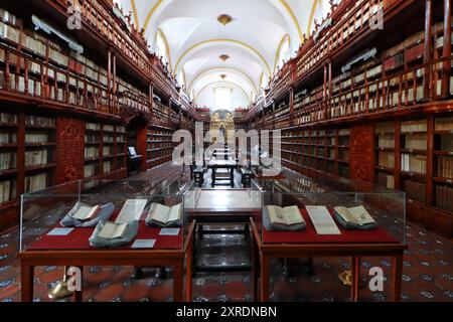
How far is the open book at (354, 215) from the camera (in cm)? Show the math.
Edges: (333, 207), (376, 223)
Real size ≈ 33.6 cm
Size in pixels = sqrt((376 - 333)^2 + (223 - 207)^2) = 46 px
Focal length ≈ 240 px
Depth = focal length * real size / size in pixels = 240 * 33.6 / 46 = 175.3 cm
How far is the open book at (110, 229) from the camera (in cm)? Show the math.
Edges: (99, 230), (124, 232)
Real size ≈ 16.2 cm
Size in pixels = sqrt((124 - 99)^2 + (232 - 230)^2) = 25 px
Depth = focal length * real size / size in pixels = 240 * 16.2 / 25 = 155.5 cm
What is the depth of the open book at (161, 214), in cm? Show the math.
Edges: (147, 214), (181, 214)
Real size ≈ 25.6 cm
Size in pixels = 181 - 147 = 34 px
Depth = focal length * real size / size in pixels = 240 * 25.6 / 34 = 180.7 cm
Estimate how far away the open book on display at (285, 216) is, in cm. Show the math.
Edges: (268, 216), (302, 216)
Real size ≈ 25.2 cm
Size in pixels = 302 - 268 = 34 px
Depth = focal length * real size / size in pixels = 240 * 25.2 / 34 = 177.9 cm
